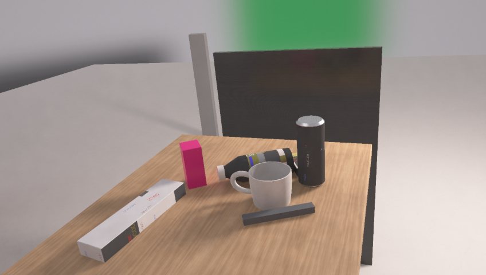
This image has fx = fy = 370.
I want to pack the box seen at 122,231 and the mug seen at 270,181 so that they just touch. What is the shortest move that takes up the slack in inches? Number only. 3.9
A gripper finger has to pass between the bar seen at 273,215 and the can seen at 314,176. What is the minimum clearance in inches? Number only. 2.7
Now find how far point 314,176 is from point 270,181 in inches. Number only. 4.7
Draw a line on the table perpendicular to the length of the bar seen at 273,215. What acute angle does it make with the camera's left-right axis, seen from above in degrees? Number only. 82
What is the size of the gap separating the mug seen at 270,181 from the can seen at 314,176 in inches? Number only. 1.5
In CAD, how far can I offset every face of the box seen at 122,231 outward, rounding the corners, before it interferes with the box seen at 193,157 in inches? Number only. 0.7
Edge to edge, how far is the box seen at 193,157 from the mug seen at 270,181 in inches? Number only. 3.0
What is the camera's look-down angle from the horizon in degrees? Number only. 22
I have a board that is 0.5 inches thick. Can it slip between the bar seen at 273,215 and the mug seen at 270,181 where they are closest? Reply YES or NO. NO
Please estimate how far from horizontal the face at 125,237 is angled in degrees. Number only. 90
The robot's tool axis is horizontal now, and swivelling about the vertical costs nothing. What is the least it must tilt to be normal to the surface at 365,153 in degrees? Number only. 90
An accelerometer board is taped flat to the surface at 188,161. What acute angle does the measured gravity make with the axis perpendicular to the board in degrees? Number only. 90
